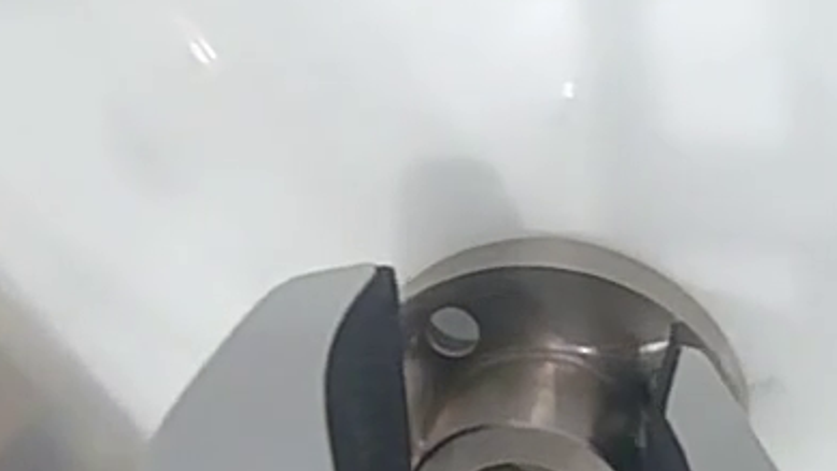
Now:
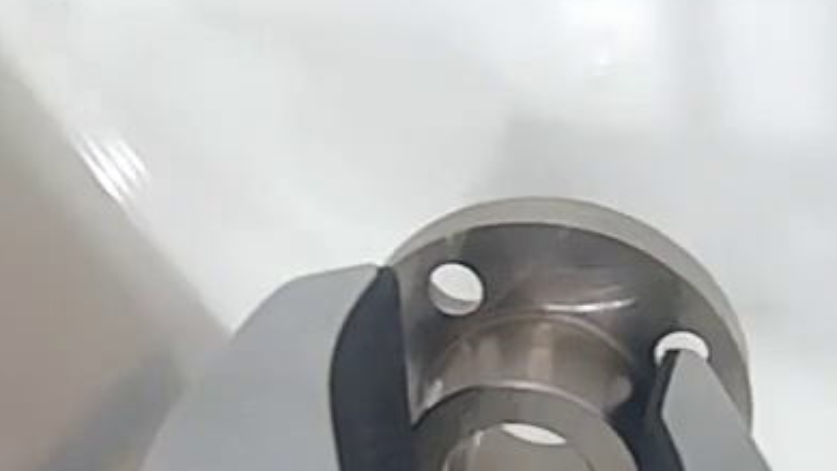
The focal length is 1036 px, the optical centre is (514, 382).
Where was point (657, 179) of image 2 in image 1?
[636, 231]
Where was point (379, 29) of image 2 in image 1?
[283, 39]
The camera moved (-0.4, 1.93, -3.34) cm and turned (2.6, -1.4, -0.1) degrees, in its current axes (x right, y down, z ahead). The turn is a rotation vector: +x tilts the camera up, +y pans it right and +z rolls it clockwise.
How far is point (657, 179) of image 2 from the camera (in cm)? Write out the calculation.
Match in image 1: (636, 231)
Lens distortion: small
Corrected for the turn = (636, 231) rotated by (-2.6, 1.4, 0.1) degrees = (661, 279)
Parallax in y = 279 - 179 = 100 px
Pixels from centre = 279 - 382 = -103 px
Depth = (focal length * move down - pixels from centre * move ahead) / parallax = (1036 * 1.93 - (-103) * (-3.34)) / 100 = (1999.48 - 344.02) / 100 = 1655.46 / 100 = 16.6 cm
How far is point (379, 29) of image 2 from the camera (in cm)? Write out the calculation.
Match in image 1: (283, 39)
Lens distortion: small
Corrected for the turn = (283, 39) rotated by (-2.6, 1.4, 0.1) degrees = (313, 92)
Parallax in x = 313 - 379 = -66 px
Pixels from centre = 313 - 514 = -201 px
Depth = (focal length * move right - pixels from centre * move ahead) / parallax = (1036 * (-0.4) - (-201) * (-3.34)) / (-66) = (-414.4 - 671.34) / (-66) = -1085.74 / (-66) = 16.5 cm
